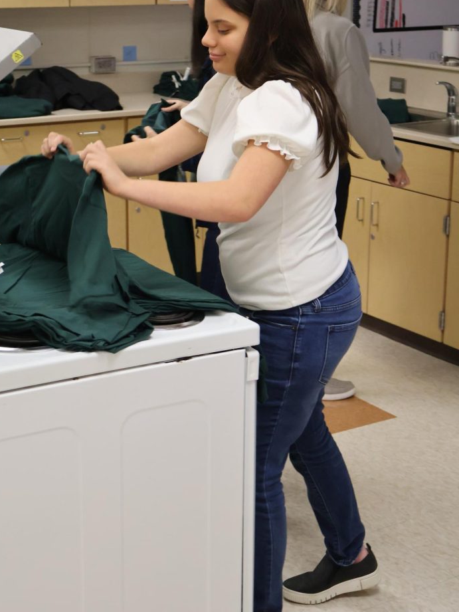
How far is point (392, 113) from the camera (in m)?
4.031
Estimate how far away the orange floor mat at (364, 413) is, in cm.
324.8
